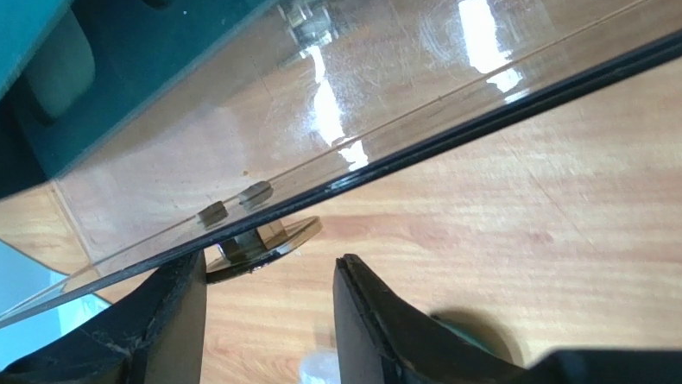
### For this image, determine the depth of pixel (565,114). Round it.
22 cm

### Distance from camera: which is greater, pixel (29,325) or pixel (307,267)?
pixel (29,325)

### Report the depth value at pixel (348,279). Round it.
12 cm

